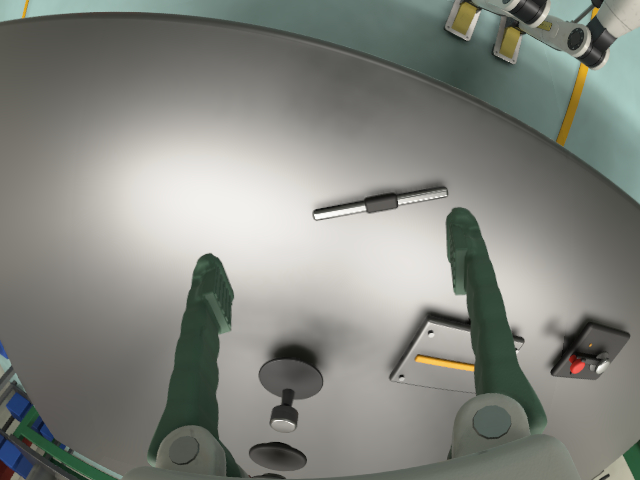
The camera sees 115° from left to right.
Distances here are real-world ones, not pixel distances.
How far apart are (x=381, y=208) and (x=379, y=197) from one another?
0.01 m

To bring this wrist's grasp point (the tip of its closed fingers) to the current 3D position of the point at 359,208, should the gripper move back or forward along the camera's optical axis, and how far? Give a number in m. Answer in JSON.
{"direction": "forward", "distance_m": 0.158}

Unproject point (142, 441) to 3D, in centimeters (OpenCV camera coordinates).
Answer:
(-47.6, 54.0, 64.6)

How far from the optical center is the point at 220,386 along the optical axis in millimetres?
494

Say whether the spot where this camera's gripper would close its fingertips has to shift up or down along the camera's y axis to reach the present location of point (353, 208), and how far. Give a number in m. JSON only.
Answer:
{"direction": "up", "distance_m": 0.042}

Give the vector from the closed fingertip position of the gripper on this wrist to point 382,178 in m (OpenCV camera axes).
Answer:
(0.059, -0.074, 0.156)

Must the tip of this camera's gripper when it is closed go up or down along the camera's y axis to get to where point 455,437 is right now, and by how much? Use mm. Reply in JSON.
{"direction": "down", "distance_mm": 35}

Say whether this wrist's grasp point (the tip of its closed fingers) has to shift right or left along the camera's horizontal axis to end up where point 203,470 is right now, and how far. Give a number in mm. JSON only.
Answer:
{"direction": "left", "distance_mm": 36}

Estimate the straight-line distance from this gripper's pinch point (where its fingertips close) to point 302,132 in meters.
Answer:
0.19

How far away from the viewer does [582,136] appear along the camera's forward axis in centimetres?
102.1

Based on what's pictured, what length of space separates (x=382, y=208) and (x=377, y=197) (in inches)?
0.50

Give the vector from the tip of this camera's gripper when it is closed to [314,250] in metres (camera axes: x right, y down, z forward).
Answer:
(-0.014, 0.003, 0.196)

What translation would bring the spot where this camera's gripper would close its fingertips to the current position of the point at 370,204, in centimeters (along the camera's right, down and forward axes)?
(4.5, -4.6, 15.3)

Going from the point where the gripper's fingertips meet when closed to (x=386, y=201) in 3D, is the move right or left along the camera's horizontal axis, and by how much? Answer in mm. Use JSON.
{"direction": "right", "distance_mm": 61}

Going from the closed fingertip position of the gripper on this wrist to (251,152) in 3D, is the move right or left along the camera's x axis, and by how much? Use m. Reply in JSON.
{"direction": "left", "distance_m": 0.081}

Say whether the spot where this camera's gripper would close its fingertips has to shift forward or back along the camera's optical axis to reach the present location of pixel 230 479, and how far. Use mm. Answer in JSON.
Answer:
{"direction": "back", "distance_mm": 126}

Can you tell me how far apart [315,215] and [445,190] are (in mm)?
142

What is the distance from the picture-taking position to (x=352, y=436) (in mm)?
538

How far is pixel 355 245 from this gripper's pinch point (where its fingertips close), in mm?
193

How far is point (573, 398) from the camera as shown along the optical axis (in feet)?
1.62
